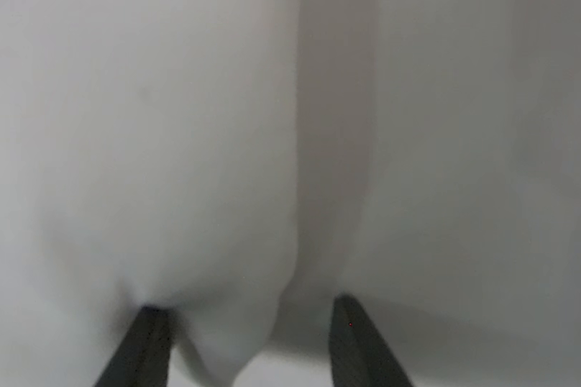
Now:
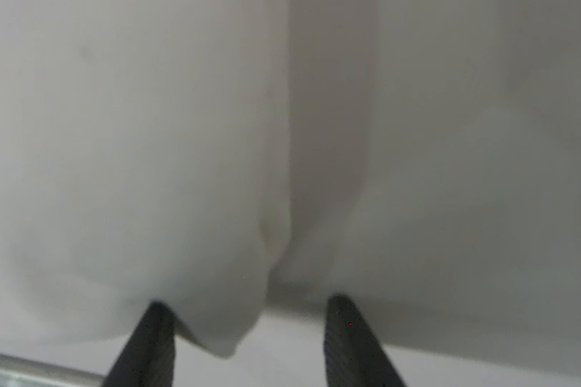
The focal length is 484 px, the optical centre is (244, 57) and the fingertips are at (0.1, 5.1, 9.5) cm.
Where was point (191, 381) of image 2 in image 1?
out of view
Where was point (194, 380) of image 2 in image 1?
out of view
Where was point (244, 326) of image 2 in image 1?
[245, 358]
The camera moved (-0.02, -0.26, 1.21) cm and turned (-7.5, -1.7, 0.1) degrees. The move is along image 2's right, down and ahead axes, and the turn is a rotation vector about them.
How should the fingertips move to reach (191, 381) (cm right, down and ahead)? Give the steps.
In image 1: out of view, so can't triangulate
Estimated depth: about 11.7 cm
Right of the camera: about -1.3 cm
Down from the camera: about 7.3 cm
Offset = (right, down, depth) - fingertips = (-1.3, 7.3, 11.7) - (0.1, 5.1, 9.5) = (-1.4, 2.2, 2.2) cm
Would closing now pinch that exact spot? no
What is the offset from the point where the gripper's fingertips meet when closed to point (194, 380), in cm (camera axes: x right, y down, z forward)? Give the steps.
In image 1: out of view, so can't triangulate
Estimated depth: about 11.7 cm
Right of the camera: about -1.2 cm
Down from the camera: about 7.3 cm
Offset = (right, down, depth) - fingertips = (-1.2, 7.3, 11.7) - (0.1, 5.1, 9.5) = (-1.3, 2.2, 2.2) cm
Would closing now pinch that exact spot? no
